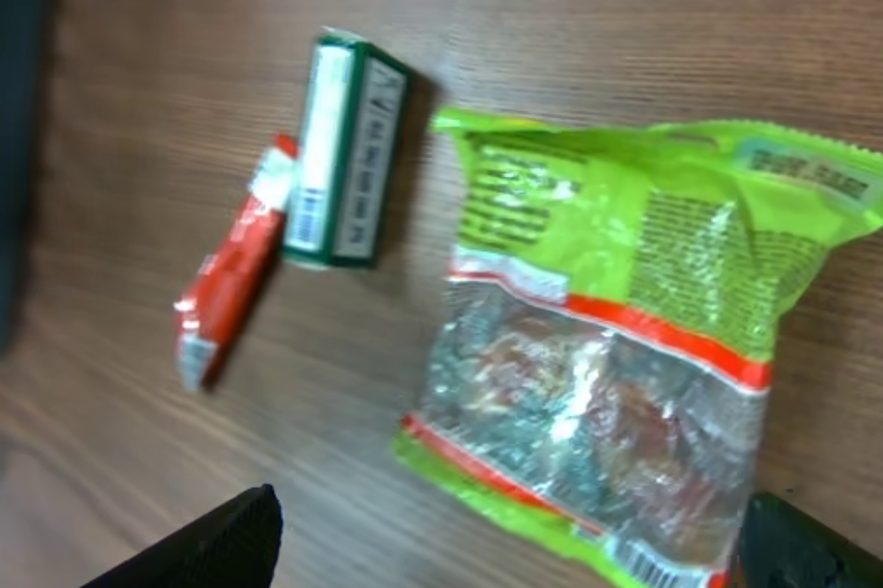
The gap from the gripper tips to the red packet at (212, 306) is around 25.1 cm.
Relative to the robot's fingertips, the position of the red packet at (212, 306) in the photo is higher.
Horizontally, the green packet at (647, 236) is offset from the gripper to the right.
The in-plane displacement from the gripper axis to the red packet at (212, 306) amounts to 15.5 cm to the left and 4.7 cm down.
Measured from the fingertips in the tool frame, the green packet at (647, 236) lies 4.1 cm to the right, 2.1 cm up and 9.2 cm forward.
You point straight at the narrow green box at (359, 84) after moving 6.2 cm to the left and 6.0 cm up.
